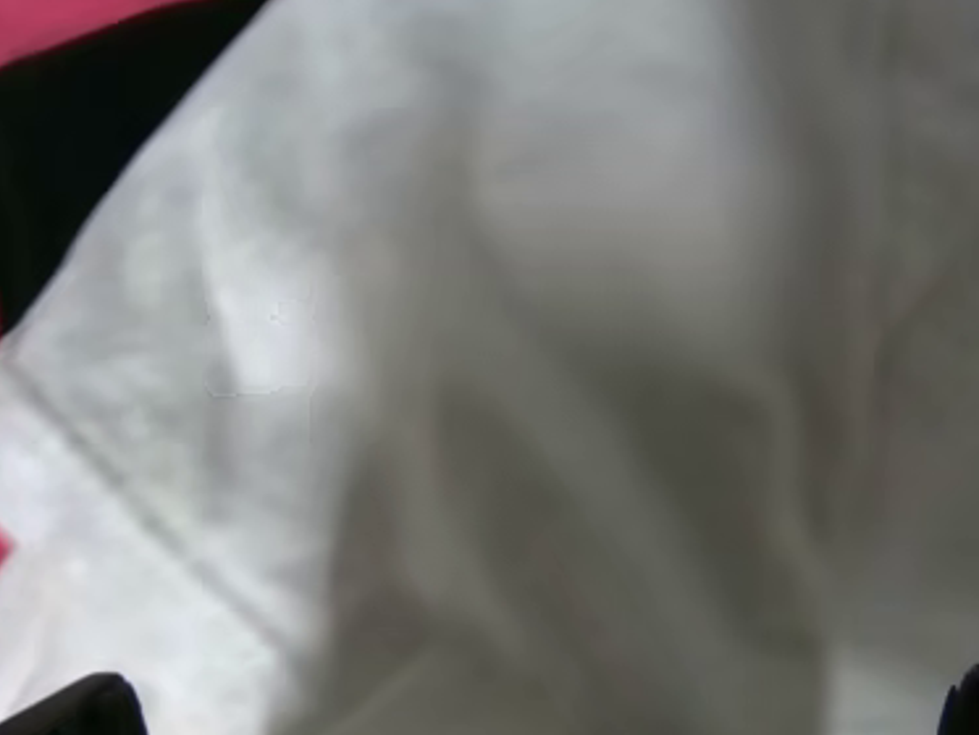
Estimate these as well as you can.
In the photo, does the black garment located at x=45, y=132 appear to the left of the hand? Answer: yes
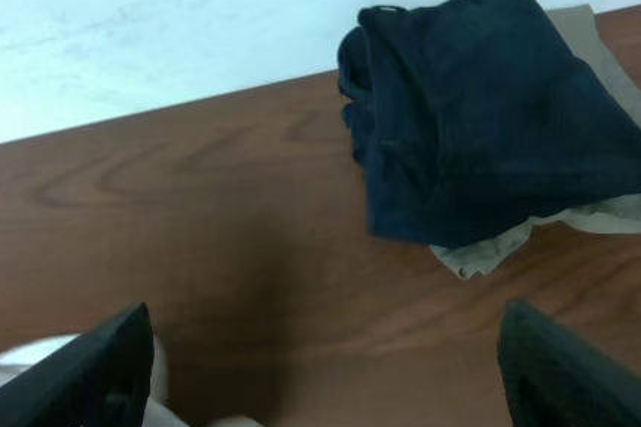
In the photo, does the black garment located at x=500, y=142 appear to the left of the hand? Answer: no
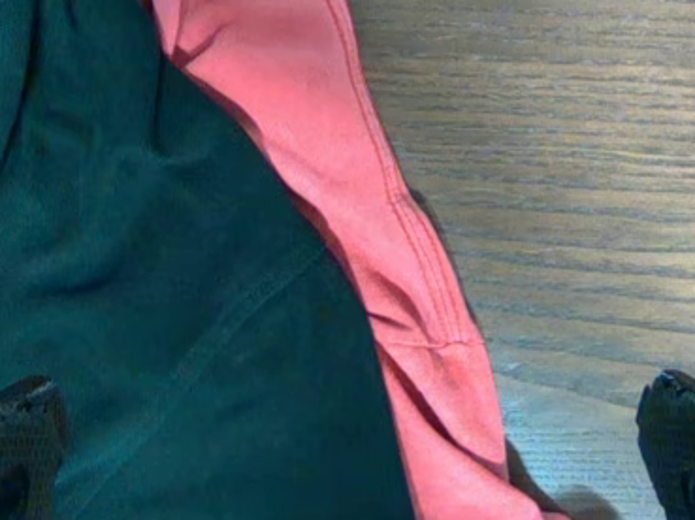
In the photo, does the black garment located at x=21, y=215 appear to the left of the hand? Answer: yes
